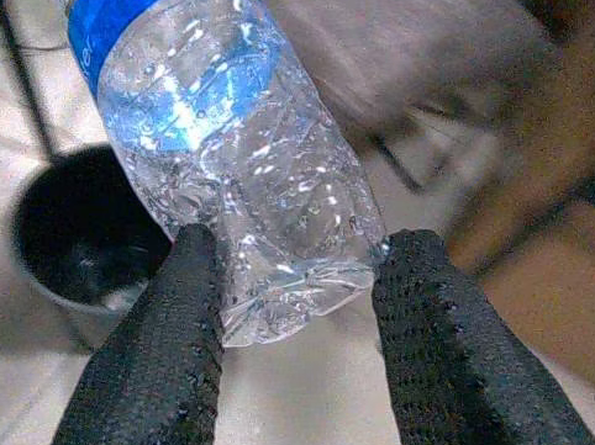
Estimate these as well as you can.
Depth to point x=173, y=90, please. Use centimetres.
Point x=173, y=90 sits about 11.4cm away.
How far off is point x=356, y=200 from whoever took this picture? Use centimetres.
10.7cm or so.
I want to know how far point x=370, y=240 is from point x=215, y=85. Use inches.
Straight line: 2.0in.
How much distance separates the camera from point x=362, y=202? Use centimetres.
Looks like 10.8cm.
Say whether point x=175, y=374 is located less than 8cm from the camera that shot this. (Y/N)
Y
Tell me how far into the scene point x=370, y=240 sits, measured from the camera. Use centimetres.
Point x=370, y=240 sits about 10.3cm away.
